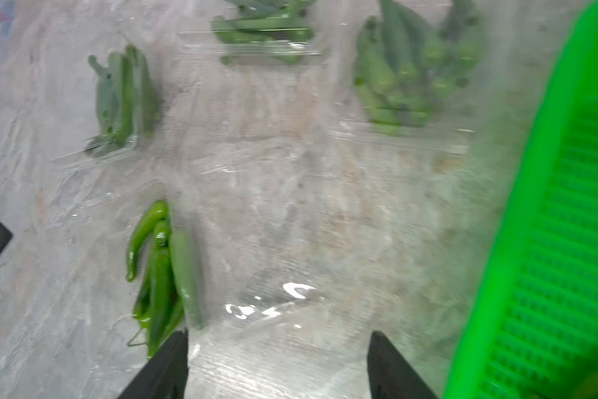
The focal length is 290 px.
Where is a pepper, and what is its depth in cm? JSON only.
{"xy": [155, 213], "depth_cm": 33.3}
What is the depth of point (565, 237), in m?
0.229
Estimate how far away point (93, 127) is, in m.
0.419
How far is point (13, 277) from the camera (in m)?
0.418
